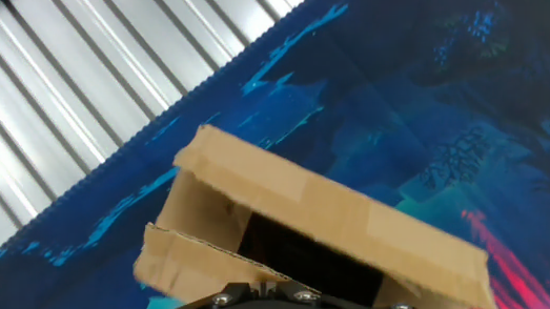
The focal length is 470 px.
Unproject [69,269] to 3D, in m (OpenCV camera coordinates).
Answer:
(-0.190, 0.107, 0.436)

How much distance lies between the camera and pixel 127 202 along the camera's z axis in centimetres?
44.8

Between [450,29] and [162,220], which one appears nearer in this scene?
[162,220]

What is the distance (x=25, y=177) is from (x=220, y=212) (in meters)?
0.246

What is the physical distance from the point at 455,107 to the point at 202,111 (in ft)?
0.817

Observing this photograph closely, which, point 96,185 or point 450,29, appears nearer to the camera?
point 96,185

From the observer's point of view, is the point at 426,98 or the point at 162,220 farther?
the point at 426,98

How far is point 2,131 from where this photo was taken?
0.457 metres

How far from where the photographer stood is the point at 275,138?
46.3 cm

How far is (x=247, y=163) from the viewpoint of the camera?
0.275 m

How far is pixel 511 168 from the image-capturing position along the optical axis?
18.31 inches

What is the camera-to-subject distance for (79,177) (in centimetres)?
45.1

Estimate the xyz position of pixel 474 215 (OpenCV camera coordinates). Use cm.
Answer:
(19.0, 5.9, 45.6)

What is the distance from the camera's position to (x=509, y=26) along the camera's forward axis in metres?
0.490

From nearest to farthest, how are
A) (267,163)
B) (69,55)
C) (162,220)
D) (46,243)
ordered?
(267,163) < (162,220) < (46,243) < (69,55)

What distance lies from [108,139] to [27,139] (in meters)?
0.077

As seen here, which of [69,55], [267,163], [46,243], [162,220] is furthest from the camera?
[69,55]

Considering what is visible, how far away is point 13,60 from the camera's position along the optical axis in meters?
0.469

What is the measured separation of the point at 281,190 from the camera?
0.266m

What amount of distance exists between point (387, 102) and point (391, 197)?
3.68 inches

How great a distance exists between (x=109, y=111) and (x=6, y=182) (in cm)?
11.7

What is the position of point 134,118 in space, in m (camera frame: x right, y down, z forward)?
(-0.137, -0.035, 0.463)

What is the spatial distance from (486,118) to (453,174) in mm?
66
